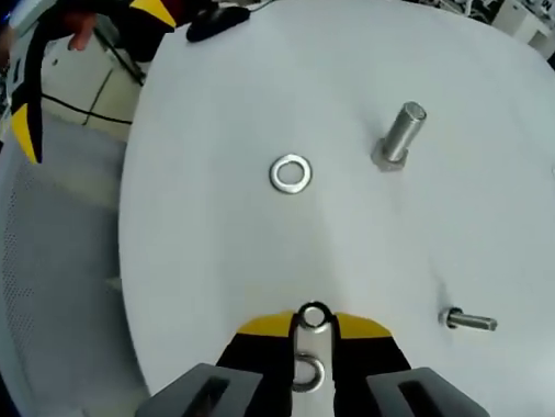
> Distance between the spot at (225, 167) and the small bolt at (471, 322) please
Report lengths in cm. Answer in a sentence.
From the spot at (225, 167) to the small bolt at (471, 322) it is 23.3 centimetres.
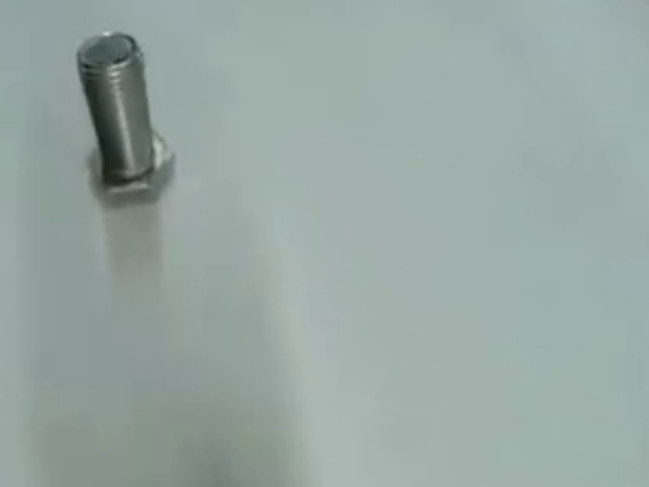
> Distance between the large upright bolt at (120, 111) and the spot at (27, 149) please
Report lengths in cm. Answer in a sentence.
From the large upright bolt at (120, 111) to the spot at (27, 149) it is 7.2 centimetres.
